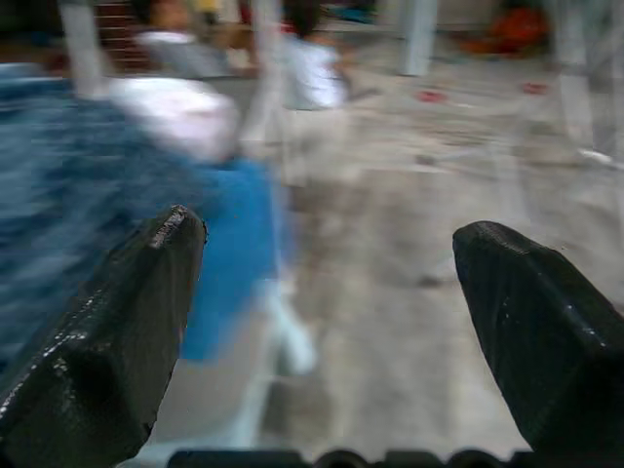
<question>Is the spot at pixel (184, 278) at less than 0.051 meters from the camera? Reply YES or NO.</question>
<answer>NO</answer>
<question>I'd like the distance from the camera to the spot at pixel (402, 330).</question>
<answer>Approximately 0.896 meters</answer>
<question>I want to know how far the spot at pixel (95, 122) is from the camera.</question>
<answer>Approximately 0.264 meters</answer>
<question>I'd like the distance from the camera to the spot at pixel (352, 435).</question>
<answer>Approximately 0.773 meters</answer>
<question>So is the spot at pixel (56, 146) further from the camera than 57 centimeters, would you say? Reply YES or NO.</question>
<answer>NO</answer>
